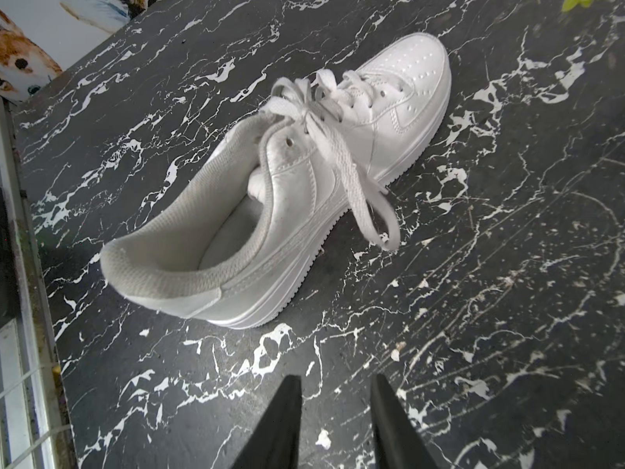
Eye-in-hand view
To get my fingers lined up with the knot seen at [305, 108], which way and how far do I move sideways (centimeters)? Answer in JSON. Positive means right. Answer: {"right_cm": -2}
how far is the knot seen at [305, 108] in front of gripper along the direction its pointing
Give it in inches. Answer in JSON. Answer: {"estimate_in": 4}
